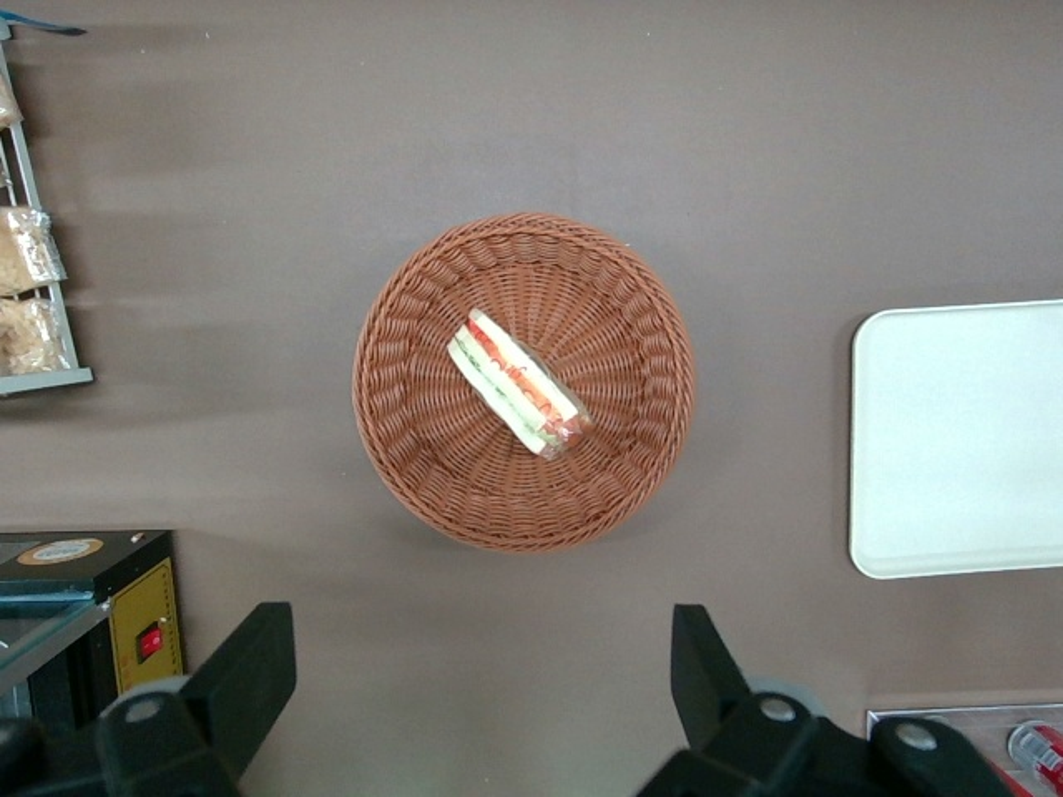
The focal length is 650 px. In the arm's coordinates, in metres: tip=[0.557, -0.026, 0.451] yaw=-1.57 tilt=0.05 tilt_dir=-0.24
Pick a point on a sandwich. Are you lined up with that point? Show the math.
Sandwich: pixel (519, 387)
Spot straight below the gripper: (513, 422)
Gap right in the picture ≈ 0.005 m
Gap up in the picture ≈ 0.026 m
Picture right, in the arm's axes = (cos(yaw), sin(yaw)) = (cos(-1.57), sin(-1.57)) = (0.001, -1.000)
Picture up, in the arm's axes = (-sin(yaw), cos(yaw)) = (1.000, 0.001)
Move = gap right * picture right + gap up * picture up = 0.005 * (0.001, -1.000) + 0.026 * (1.000, 0.001) = (0.026, -0.005) m
Goal = tip + move = (0.557, -0.026) + (0.026, -0.005) = (0.583, -0.031) m
Length of the move = sqrt(0.026^2 + (-0.005)^2) = 0.026 m
Lined up (within 0.02 m)? 0.026 >= 0.02, so no
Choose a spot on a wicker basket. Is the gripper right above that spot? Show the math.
Wicker basket: pixel (417, 482)
Spot straight below the gripper: (513, 422)
Gap right in the picture ≈ -0.088 m
Gap up in the picture ≈ -0.064 m
Picture right, in the arm's axes = (cos(yaw), sin(yaw)) = (cos(-1.57), sin(-1.57)) = (0.001, -1.000)
Picture up, in the arm's axes = (-sin(yaw), cos(yaw)) = (1.000, 0.001)
Move = gap right * picture right + gap up * picture up = -0.088 * (0.001, -1.000) + (-0.064) * (1.000, 0.001) = (-0.064, 0.088) m
Goal = tip + move = (0.557, -0.026) + (-0.064, 0.088) = (0.493, 0.062) m
Length of the move = sqrt((-0.064)^2 + 0.088^2) = 0.109 m
Lined up (within 0.02 m)? 0.109 >= 0.02, so no
